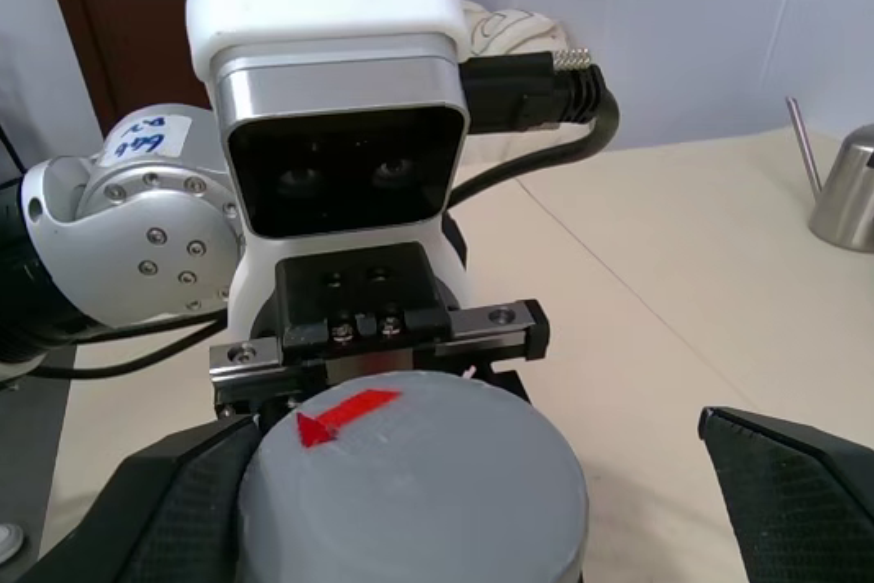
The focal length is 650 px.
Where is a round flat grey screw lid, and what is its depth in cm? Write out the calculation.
Pixel: (414, 510)
Edges: (243, 526), (586, 526)
Span in pixels = 586 − 243 = 343 px
Physical span ≈ 4.6 cm
Distance = focal length × physical span / span in pixels = 650 × 4.6 / 343 = 8.7 cm
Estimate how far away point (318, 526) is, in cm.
8.5
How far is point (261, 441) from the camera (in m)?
0.103
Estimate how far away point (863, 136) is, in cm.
53.7
